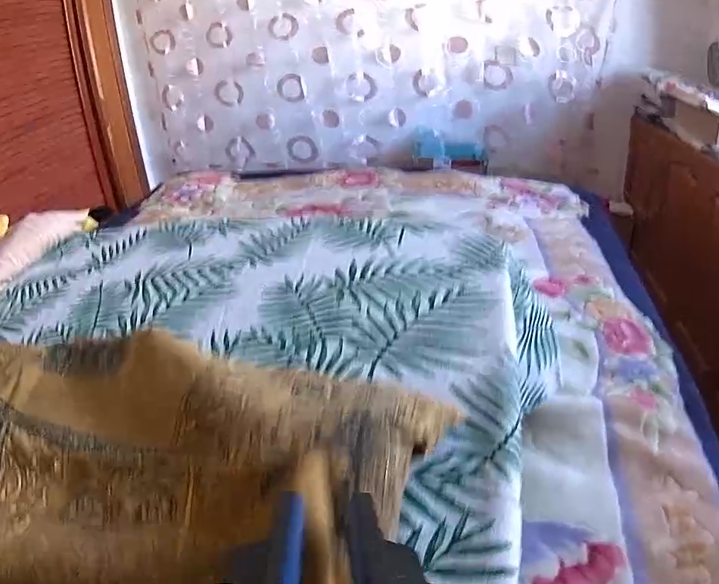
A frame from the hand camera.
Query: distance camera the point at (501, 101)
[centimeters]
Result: 193.1 cm
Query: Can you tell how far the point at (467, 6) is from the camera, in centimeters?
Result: 174.3 cm
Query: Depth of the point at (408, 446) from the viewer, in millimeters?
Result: 205 mm
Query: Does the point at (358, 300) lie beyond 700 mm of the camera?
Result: no
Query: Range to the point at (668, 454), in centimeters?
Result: 48.4 cm
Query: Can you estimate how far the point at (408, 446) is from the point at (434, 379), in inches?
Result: 3.2 in
